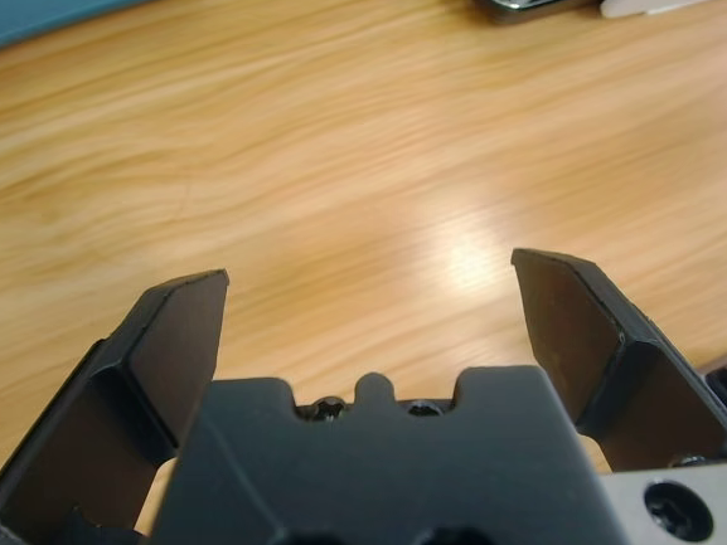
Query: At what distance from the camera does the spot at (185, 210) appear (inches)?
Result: It's 8.9in away.
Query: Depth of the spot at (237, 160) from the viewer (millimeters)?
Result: Looks like 228mm.
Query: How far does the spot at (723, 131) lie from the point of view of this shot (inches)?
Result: Roughly 10.8in.
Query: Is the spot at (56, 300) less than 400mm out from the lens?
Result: Yes.
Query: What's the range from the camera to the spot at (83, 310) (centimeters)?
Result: Maybe 22.1cm.
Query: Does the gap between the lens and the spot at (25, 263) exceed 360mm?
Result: No.
